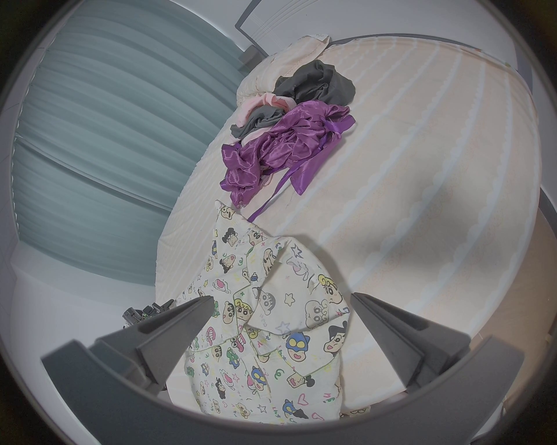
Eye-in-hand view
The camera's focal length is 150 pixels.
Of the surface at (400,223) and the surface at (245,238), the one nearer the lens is the surface at (400,223).
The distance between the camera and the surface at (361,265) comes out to 0.180 m.
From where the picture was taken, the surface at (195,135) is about 1.173 m away.
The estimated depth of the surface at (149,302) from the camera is 1.731 m.
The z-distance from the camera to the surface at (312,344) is 0.161 m.
